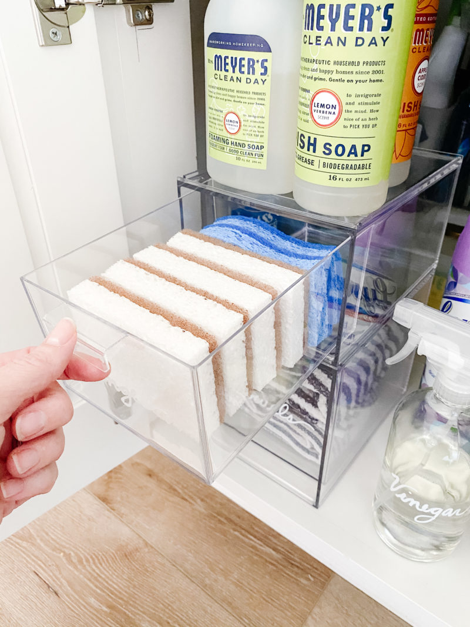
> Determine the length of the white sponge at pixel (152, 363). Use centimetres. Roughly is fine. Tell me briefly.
I make the white sponge at pixel (152, 363) about 12 centimeters.
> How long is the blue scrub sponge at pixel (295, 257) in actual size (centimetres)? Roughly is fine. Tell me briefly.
It's 10 centimeters long.
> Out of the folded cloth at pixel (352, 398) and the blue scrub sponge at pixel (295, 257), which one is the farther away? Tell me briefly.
The folded cloth lies farther out.
